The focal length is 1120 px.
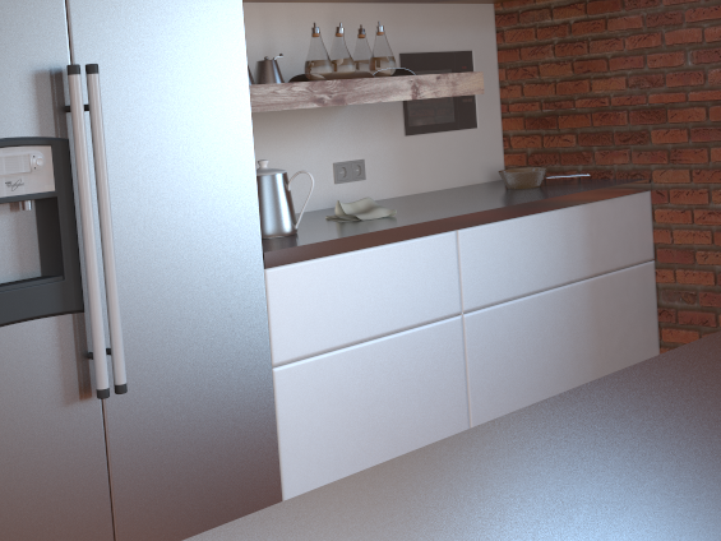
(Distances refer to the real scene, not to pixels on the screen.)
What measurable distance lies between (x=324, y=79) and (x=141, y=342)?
1.20 metres

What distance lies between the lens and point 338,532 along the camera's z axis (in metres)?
0.97

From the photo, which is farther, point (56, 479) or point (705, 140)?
point (705, 140)

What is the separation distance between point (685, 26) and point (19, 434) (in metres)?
2.91

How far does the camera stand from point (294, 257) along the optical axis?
315 cm

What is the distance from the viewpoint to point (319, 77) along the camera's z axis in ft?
11.7

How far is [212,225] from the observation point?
294 centimetres

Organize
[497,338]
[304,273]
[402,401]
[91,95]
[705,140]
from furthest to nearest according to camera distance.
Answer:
1. [705,140]
2. [497,338]
3. [402,401]
4. [304,273]
5. [91,95]

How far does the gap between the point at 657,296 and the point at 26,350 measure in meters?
2.75

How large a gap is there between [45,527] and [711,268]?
8.98 feet

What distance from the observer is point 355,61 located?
12.6 ft

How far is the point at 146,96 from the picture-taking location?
2.77 metres

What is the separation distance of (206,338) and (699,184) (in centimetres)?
223

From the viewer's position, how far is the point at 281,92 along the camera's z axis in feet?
10.4

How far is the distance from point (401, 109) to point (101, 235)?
204 cm

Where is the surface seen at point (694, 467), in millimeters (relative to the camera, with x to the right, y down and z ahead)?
(308, 180, 1065)

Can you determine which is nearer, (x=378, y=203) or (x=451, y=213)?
(x=451, y=213)

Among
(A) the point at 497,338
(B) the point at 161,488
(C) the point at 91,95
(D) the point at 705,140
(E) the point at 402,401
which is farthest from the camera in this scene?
(D) the point at 705,140

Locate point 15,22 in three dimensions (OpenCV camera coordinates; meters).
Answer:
(-0.79, -0.57, 2.51)

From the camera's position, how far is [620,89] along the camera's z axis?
4469 mm

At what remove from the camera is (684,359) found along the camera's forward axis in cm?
146

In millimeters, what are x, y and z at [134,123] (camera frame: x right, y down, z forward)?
(-560, -366, 2750)

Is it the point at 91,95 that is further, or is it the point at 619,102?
the point at 619,102
